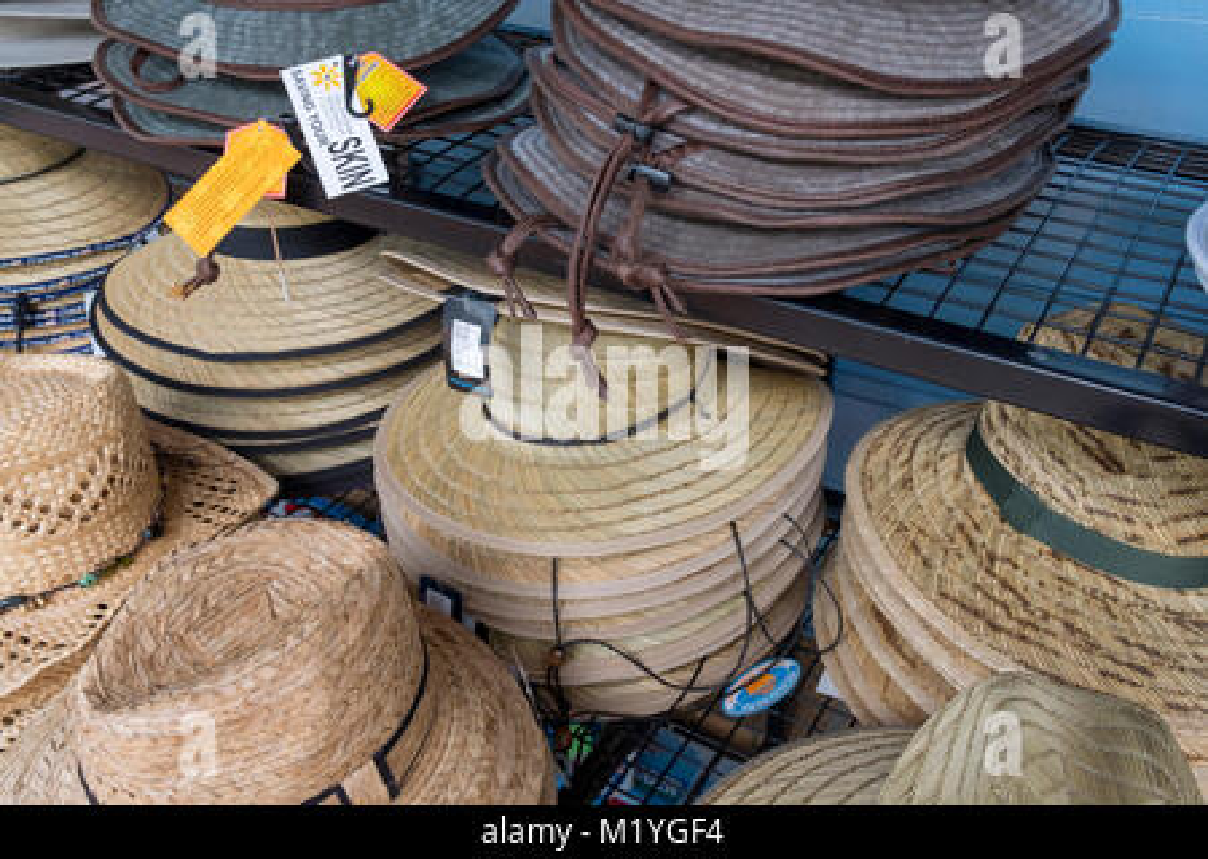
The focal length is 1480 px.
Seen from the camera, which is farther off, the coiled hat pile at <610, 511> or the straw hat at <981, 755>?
coiled hat pile
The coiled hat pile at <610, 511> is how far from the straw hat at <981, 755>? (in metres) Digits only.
0.382
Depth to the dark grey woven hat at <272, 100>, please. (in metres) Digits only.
1.188
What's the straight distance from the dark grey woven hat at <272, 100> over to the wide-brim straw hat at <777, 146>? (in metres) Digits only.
0.476
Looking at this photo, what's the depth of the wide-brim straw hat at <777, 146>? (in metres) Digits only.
0.904
